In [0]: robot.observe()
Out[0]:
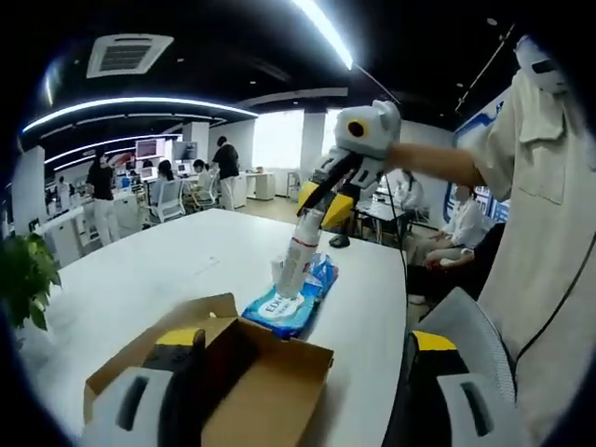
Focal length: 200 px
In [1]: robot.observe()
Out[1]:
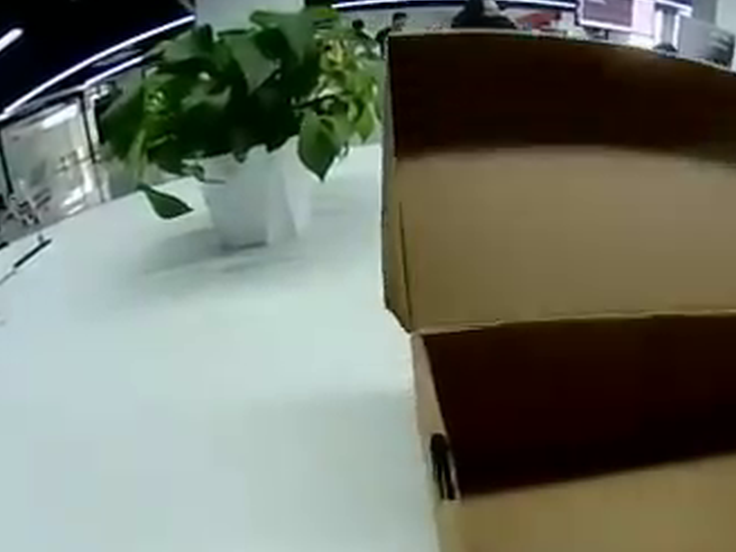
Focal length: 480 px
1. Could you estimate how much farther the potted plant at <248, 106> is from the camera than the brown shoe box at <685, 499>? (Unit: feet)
0.9
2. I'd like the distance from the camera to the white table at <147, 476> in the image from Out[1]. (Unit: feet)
0.9
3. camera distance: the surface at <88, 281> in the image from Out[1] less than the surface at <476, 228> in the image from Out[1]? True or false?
False.
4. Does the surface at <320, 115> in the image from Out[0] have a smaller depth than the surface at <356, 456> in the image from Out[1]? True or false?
False.
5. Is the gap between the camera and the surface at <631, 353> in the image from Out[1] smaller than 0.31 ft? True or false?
False.
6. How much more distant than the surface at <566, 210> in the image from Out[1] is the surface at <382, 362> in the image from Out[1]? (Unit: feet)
0.3
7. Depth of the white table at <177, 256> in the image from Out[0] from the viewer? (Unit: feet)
1.9
